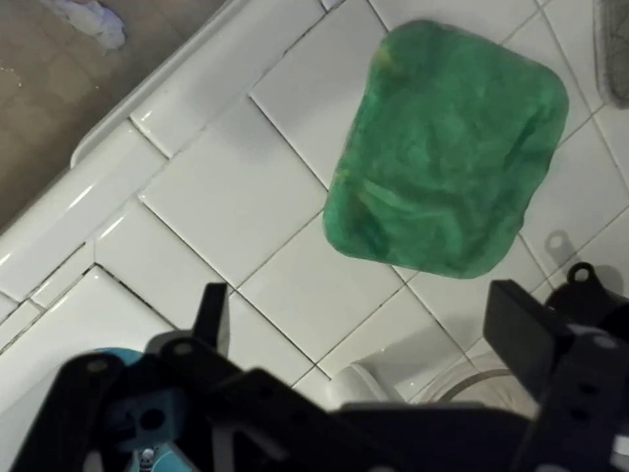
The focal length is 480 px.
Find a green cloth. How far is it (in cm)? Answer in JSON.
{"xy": [458, 128], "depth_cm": 39.6}
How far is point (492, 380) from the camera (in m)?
0.471
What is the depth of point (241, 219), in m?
0.383
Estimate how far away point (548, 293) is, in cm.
48.0
